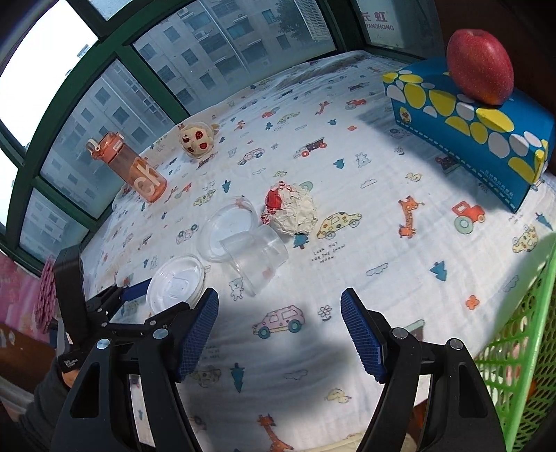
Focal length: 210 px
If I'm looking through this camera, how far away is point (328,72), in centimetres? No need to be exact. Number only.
45
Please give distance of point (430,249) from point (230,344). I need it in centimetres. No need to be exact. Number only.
22
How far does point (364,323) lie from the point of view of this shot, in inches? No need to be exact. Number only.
3
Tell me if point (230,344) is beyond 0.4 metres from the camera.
no
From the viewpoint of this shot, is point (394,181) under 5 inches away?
no
